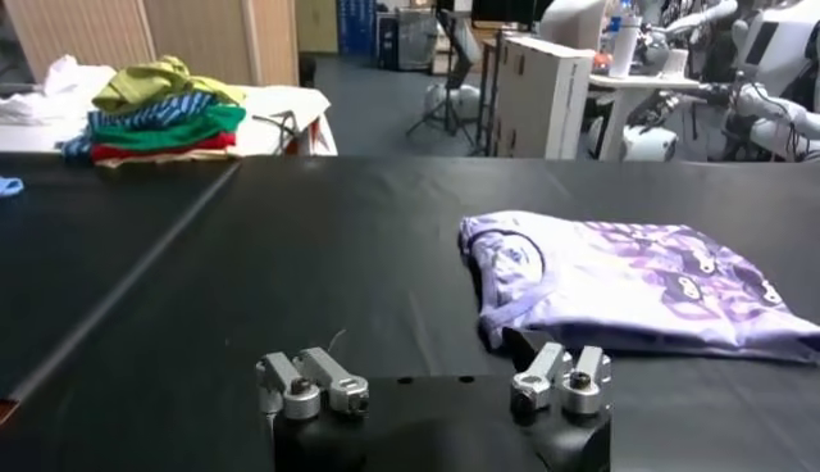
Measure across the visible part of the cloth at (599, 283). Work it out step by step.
True size ≈ 27.8 cm
Edge pixels: (481, 278), (776, 292)
Apparent size = √((776 - 481)² + (292 - 278)²) = 295 px
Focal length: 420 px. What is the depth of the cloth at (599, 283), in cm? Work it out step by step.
Distance from the camera = focal length × true size / apparent size = 420 × 27.8 / 295 = 39.6 cm
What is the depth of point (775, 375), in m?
0.334
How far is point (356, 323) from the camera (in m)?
0.379
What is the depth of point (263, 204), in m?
0.580
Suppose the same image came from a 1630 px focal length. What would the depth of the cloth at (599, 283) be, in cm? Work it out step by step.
Distance from the camera = focal length × true size / apparent size = 1630 × 27.8 / 295 = 153.6 cm
